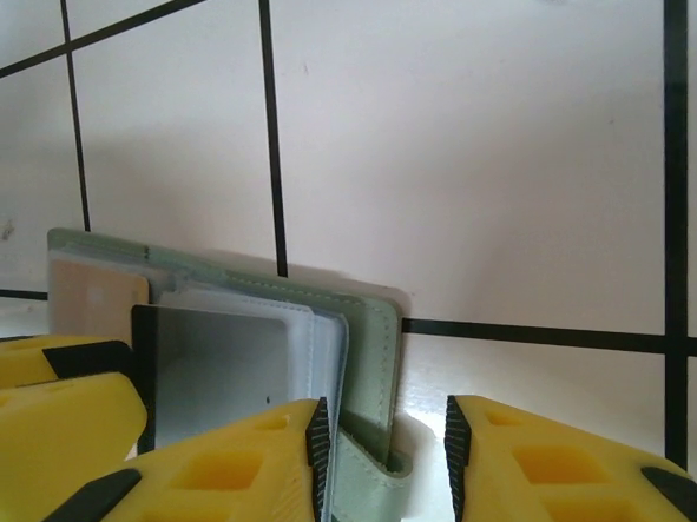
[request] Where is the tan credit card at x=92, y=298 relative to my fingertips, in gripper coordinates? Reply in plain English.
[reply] In the tool frame, the offset from the fingertips to the tan credit card at x=92, y=298 is 4.4 in to the left, 0.9 in down and 3.2 in forward.
